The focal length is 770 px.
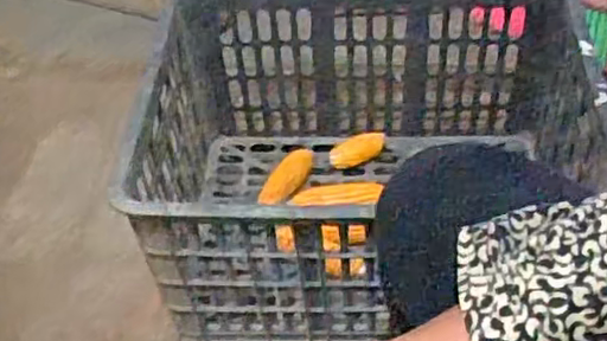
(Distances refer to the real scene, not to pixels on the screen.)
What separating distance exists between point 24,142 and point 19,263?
27.6 cm

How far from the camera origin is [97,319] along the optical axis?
0.994 metres

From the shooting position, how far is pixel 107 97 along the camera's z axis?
1.327 meters

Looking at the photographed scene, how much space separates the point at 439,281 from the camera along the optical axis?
90.3cm

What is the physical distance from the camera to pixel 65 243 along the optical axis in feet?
3.529

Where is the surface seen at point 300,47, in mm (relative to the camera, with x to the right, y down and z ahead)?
(-3, -165, 1030)

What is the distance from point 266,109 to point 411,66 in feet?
0.728

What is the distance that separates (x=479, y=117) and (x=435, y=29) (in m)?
0.163

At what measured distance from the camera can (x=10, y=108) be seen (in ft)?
4.299

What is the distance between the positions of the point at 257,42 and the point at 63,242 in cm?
38.4

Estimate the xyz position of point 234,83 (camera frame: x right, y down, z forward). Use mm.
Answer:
(-97, -122, 1083)

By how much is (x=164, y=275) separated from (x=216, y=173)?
1.021 ft

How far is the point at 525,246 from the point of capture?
0.437 metres

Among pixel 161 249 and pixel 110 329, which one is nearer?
pixel 161 249

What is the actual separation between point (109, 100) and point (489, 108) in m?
0.645

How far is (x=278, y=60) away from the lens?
41.36 inches

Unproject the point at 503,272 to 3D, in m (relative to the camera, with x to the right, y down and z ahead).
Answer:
(0.114, 0.059, 0.433)

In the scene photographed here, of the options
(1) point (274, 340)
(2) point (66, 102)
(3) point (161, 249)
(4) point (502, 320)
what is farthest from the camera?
(2) point (66, 102)

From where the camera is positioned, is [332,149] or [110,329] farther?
[332,149]

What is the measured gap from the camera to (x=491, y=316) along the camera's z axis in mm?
416

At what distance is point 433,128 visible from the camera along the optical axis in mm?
1159

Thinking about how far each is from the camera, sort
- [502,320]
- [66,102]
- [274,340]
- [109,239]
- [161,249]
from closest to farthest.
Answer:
[502,320] → [161,249] → [274,340] → [109,239] → [66,102]

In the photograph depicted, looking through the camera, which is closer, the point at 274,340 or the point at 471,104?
the point at 274,340
